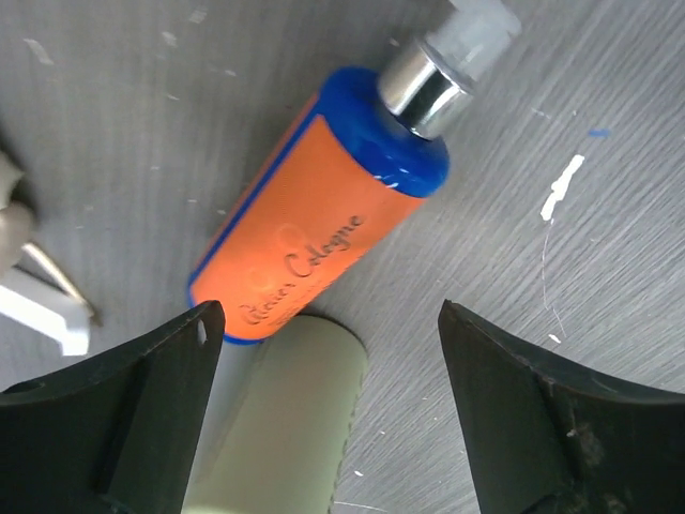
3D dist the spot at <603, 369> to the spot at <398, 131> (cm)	19
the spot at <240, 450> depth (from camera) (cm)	19
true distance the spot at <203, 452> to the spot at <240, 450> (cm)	2
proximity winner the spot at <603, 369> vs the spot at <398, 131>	spot at <398, 131>
